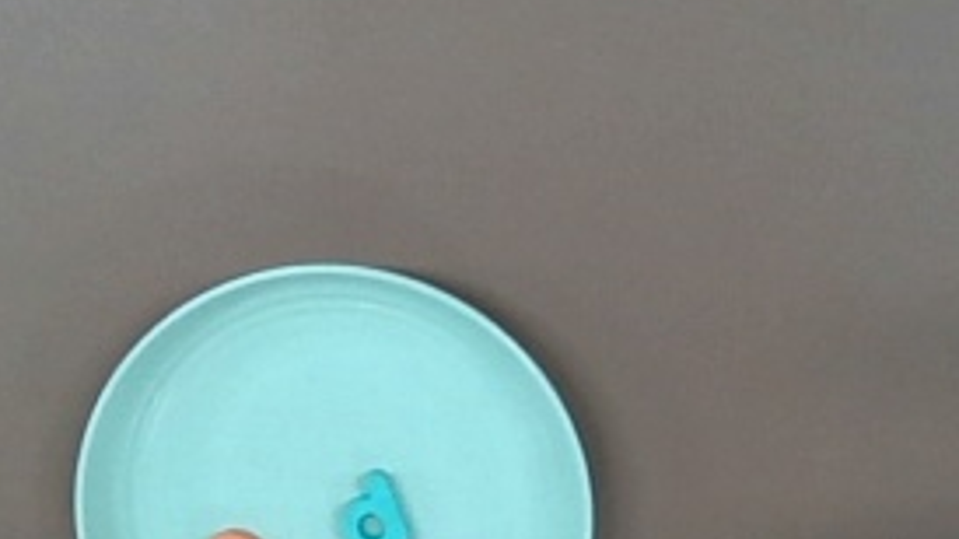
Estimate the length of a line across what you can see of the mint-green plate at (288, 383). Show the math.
True size ≈ 19.8 cm
Opposite edges: (78, 512), (593, 512)
Apparent size = 593 − 78 = 515 px
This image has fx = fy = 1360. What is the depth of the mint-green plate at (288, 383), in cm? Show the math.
Depth = focal length × true size / apparent size = 1360 × 19.8 / 515 = 52.3 cm
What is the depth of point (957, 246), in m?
0.497
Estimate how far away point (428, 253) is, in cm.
51.4
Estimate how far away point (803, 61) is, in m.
0.486
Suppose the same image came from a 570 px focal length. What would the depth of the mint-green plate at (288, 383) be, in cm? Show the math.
Depth = focal length × true size / apparent size = 570 × 19.8 / 515 = 21.9 cm
